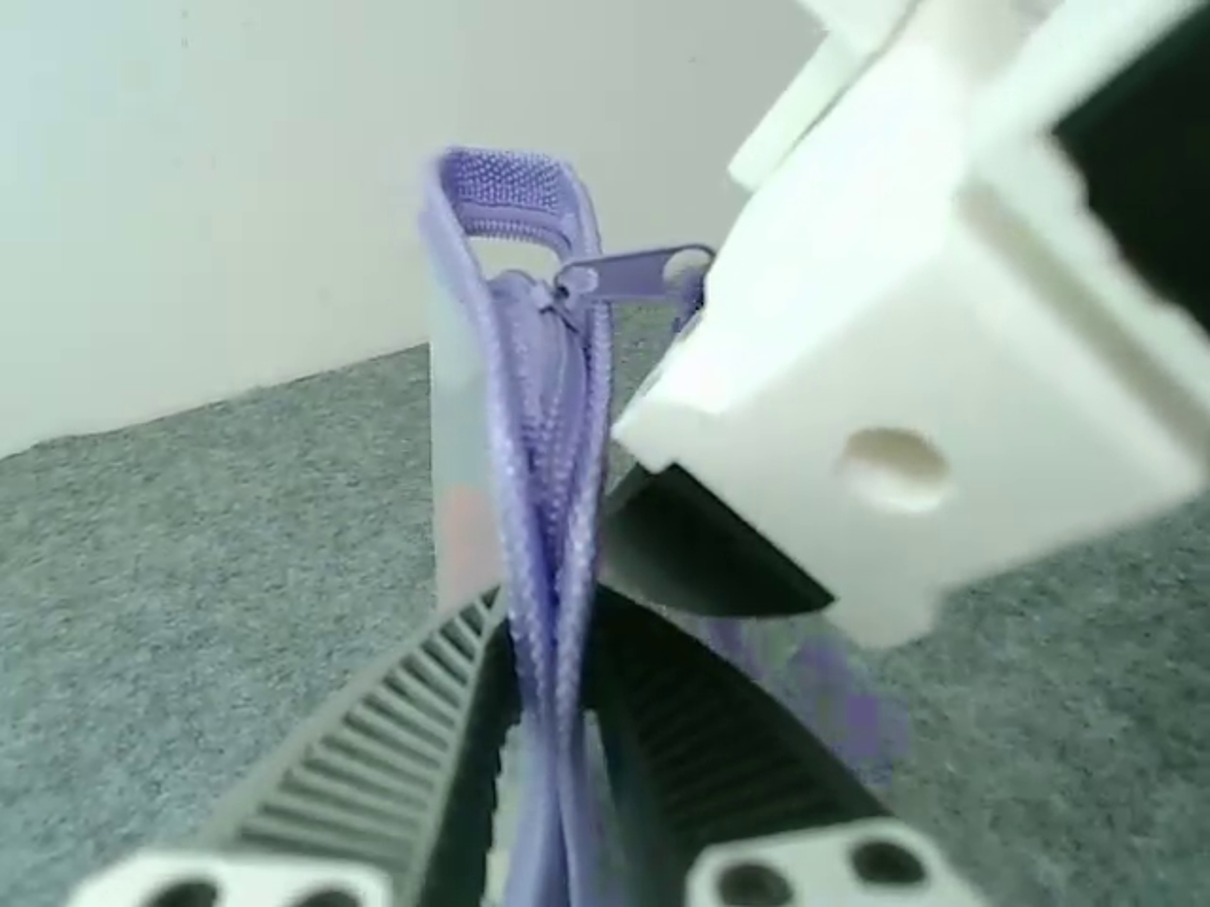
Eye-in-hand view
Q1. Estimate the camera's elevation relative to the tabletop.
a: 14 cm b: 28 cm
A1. b

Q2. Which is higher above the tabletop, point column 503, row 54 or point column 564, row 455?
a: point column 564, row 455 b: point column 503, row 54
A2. a

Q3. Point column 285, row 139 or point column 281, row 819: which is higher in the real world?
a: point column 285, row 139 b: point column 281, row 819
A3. b

